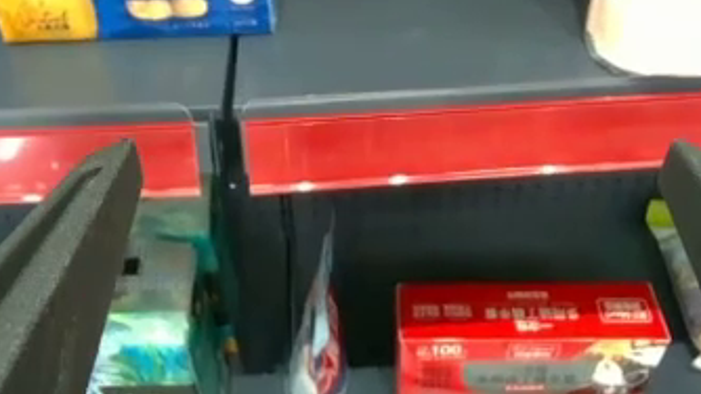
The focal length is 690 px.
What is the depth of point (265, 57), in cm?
39.9
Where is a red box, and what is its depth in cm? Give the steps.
Pixel: (511, 346)
Endpoints: (399, 346), (664, 346)
Span in the image = 664 - 399 = 265 px
True span: about 23.2 cm
Depth = focal length * true span / span in the image = 690 * 23.2 / 265 = 60.4 cm
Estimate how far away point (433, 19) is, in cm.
42.9
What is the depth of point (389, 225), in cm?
81.0
